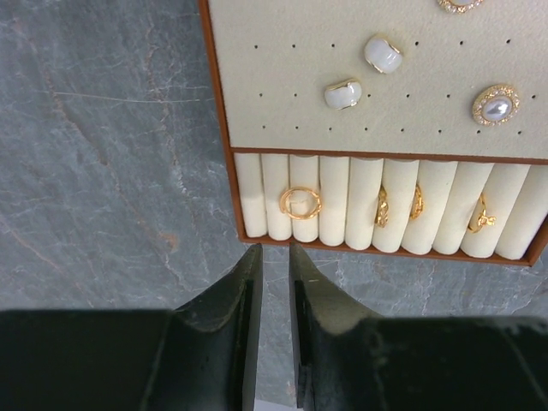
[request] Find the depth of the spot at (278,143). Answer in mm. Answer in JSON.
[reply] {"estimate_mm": 151}
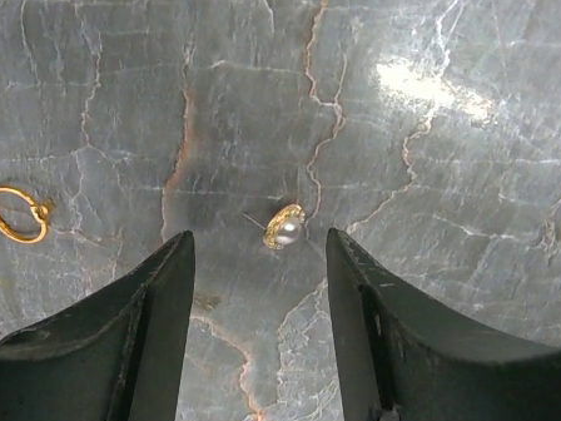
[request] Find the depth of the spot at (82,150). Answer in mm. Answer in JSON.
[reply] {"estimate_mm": 143}
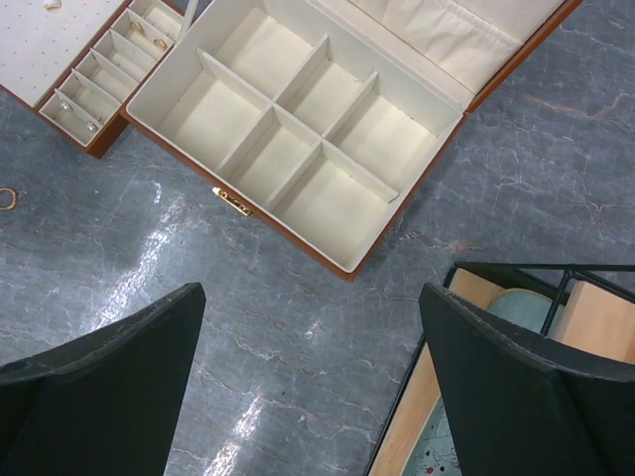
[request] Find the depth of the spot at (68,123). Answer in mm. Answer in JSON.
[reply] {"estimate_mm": 344}
